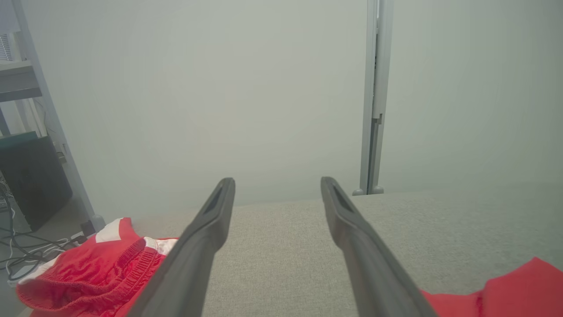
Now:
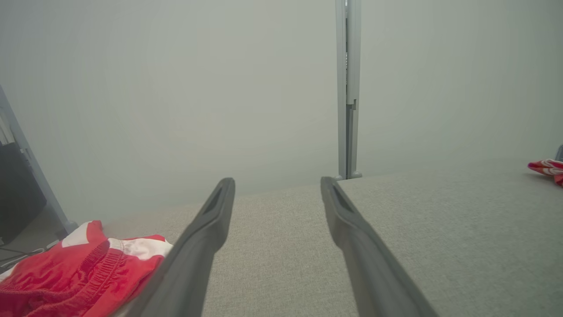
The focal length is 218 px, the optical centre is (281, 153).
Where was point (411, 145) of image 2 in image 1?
[437, 163]
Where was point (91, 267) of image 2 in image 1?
[126, 263]
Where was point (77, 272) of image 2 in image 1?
[114, 267]
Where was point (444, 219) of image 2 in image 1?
[475, 243]
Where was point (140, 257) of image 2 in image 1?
hidden
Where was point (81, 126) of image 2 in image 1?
[115, 126]
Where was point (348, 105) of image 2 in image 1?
[374, 119]
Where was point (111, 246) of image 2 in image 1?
[147, 245]
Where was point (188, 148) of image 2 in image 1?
[213, 152]
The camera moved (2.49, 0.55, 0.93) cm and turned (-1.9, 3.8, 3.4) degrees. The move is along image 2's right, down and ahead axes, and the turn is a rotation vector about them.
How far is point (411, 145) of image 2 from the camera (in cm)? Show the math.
Match in image 1: (437, 163)
Lens distortion: small
Without the rotation = (437, 163) rotated by (1.9, -3.8, -3.4) degrees = (416, 147)
Disparity in x = 416 - 411 = 5 px, too small to triangulate
Depth ≈ 79.9 cm
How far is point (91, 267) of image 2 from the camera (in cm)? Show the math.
Match in image 1: (126, 263)
Lens distortion: too large to triangulate
Depth ≈ 25.8 cm
